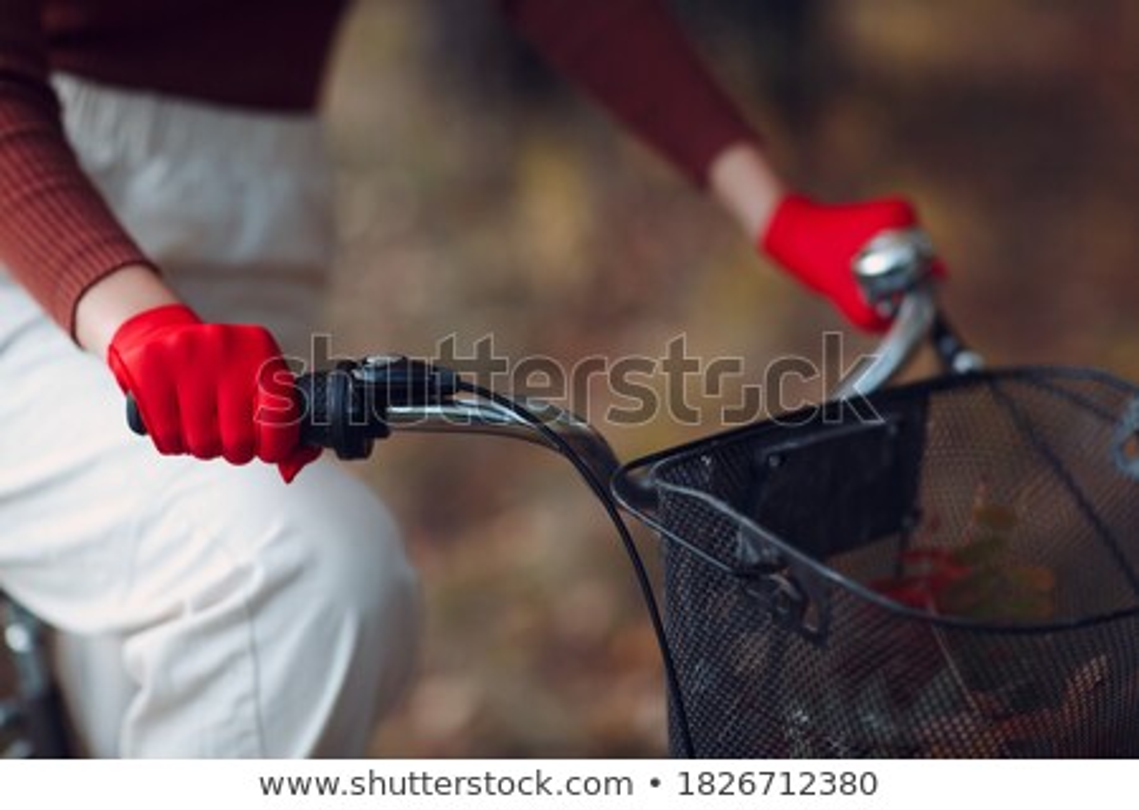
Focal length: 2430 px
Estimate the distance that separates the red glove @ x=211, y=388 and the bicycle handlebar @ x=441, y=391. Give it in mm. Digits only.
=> 127
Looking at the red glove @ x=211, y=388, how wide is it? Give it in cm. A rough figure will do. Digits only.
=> 8
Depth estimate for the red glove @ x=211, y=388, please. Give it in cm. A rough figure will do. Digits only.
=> 133
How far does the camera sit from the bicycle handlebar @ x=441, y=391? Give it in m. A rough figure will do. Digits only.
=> 1.35
